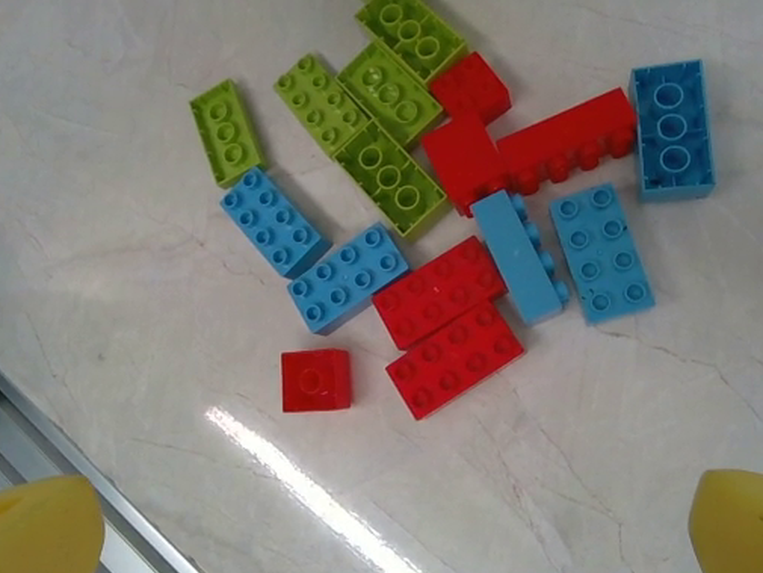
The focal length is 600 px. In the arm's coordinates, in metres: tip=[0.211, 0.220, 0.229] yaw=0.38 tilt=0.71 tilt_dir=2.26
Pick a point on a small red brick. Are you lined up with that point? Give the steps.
Small red brick: at (318, 378)
Where the gripper would land if lowered straight down: (500, 439)
Error right in the image ≈ -0.092 m
Error up in the image ≈ 0.031 m
Image right, in the arm's axes = (cos(yaw), sin(yaw)) = (cos(0.38), sin(0.38)) = (0.929, 0.371)
Image up, in the arm's axes = (-sin(yaw), cos(yaw)) = (-0.371, 0.929)
Move = error right × image right + error up × image up = -0.092 × (0.929, 0.371) + 0.031 × (-0.371, 0.929) = (-0.097, -0.005) m
Target = tip + move = (0.211, 0.220) + (-0.097, -0.005) = (0.114, 0.215) m
Length of the move = √((-0.097)² + (-0.005)²) = 0.097 m
Lined up (within 0.02 m)? 0.097 ≥ 0.02, so no
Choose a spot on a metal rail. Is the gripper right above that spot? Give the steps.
Metal rail: at (135, 566)
Where the gripper would land if lowered straight down: (500, 439)
Error right in the image ≈ -0.215 m
Error up in the image ≈ -0.074 m
Image right, in the arm's axes = (cos(yaw), sin(yaw)) = (cos(0.38), sin(0.38)) = (0.929, 0.371)
Image up, in the arm's axes = (-sin(yaw), cos(yaw)) = (-0.371, 0.929)
Move = error right × image right + error up × image up = -0.215 × (0.929, 0.371) + (-0.074) × (-0.371, 0.929) = (-0.172, -0.149) m
Target = tip + move = (0.211, 0.220) + (-0.172, -0.149) = (0.039, 0.071) m
Length of the move = √((-0.172)² + (-0.149)²) = 0.228 m
Lined up (within 0.02 m)? 0.228 ≥ 0.02, so no
